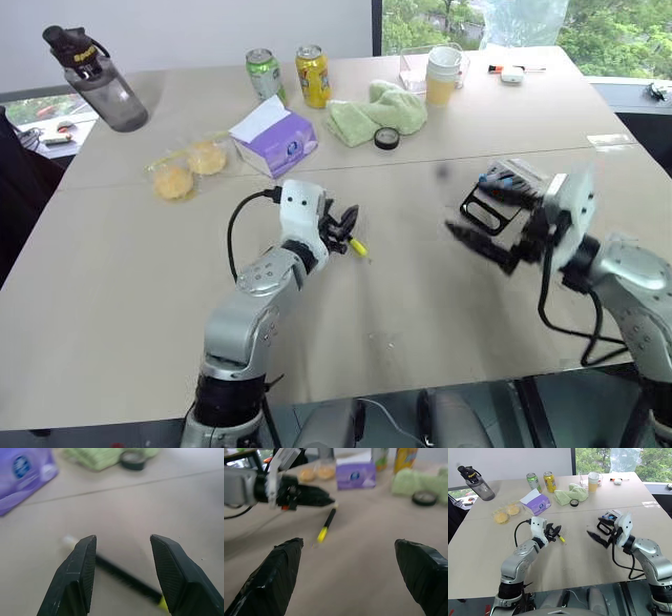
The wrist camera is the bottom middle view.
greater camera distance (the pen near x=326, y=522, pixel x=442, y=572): The pen near x=326, y=522.
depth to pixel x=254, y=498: 241 mm.
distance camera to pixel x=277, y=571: 61 mm.
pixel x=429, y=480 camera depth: 319 mm.
